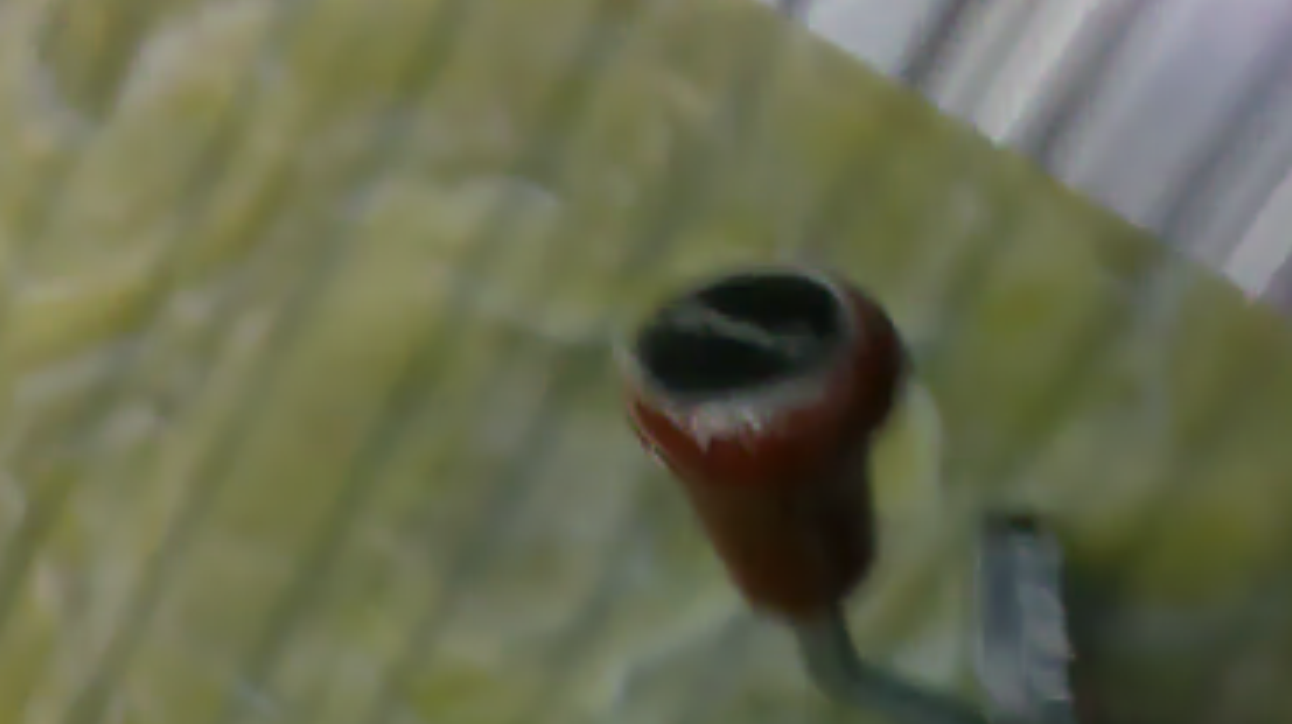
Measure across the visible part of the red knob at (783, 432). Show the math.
Real size ≈ 3.9 cm
Edge pixels: (690, 494), (901, 356)
Size in the image = √((901 − 690)² + (494 − 356)²) = 252 px
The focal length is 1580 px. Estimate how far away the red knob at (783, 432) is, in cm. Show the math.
Distance = focal length × real size ÷ size in the image = 1580 × 3.9 ÷ 252 = 24.5 cm
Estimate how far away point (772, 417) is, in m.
0.235
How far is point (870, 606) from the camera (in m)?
0.457
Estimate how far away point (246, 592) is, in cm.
48.1
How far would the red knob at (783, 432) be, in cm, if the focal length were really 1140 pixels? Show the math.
Distance = focal length × real size ÷ size in the image = 1140 × 3.9 ÷ 252 = 17.6 cm
